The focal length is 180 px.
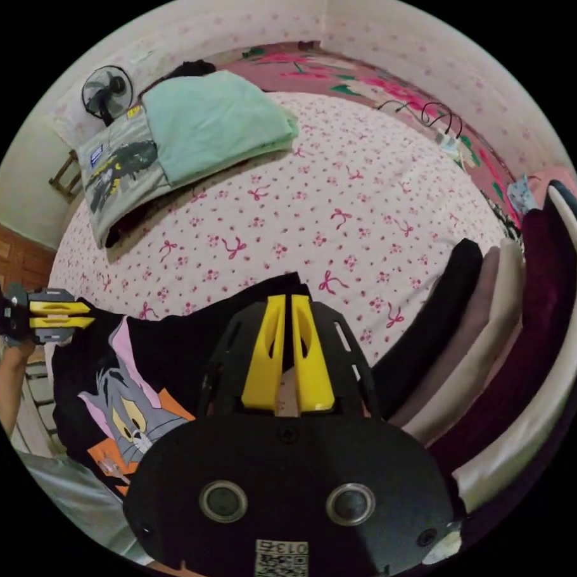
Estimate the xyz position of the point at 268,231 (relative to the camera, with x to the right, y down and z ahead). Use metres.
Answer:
(-0.024, -0.067, 0.203)

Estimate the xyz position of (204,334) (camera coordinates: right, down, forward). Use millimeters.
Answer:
(-90, 48, 172)

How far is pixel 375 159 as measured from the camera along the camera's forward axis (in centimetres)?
23.3

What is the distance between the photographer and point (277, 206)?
211 mm

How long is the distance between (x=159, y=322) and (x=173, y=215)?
15.1 cm

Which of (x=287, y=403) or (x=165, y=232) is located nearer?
(x=287, y=403)

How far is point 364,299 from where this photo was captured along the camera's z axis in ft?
0.611

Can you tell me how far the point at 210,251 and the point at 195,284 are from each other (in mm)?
43

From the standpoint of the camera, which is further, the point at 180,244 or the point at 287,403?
the point at 180,244

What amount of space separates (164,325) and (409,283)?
297mm

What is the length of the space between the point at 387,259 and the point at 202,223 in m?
0.238

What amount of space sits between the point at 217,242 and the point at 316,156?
0.651 ft

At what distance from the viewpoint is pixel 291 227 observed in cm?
20.4

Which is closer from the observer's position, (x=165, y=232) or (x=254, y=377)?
(x=254, y=377)

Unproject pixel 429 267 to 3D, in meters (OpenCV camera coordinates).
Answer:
(0.188, -0.030, 0.193)

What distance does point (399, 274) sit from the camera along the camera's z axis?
0.629 feet

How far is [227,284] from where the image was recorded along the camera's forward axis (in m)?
0.190

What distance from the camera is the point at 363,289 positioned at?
0.189 m

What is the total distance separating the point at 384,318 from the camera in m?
0.181

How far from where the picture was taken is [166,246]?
7.96 inches

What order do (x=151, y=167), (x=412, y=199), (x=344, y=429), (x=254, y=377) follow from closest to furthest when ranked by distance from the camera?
1. (x=344, y=429)
2. (x=254, y=377)
3. (x=151, y=167)
4. (x=412, y=199)

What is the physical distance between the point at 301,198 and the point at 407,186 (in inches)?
7.08

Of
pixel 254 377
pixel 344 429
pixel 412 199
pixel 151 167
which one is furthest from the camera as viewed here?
pixel 412 199
